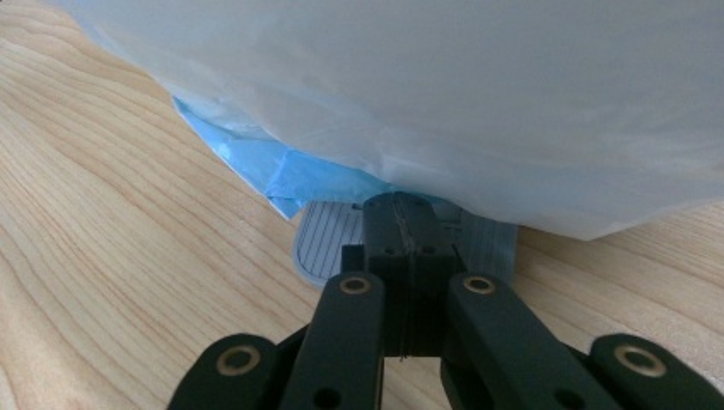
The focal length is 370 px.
The spot at (154, 209) appears at a camera distance of 15.8 cm.
The spot at (262, 219) appears at a camera distance of 14.5 cm.
The spot at (55, 64) appears at a camera distance of 26.0 cm.
